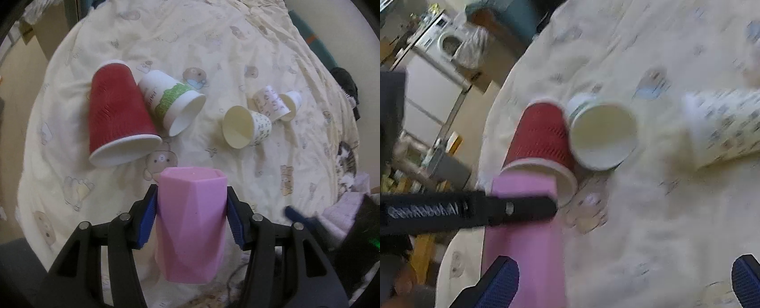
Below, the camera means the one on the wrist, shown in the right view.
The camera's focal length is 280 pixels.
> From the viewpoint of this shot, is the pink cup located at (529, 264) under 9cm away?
no
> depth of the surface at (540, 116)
32.3cm
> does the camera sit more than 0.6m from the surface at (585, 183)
no
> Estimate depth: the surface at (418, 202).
10.7cm
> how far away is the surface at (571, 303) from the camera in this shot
21.5cm
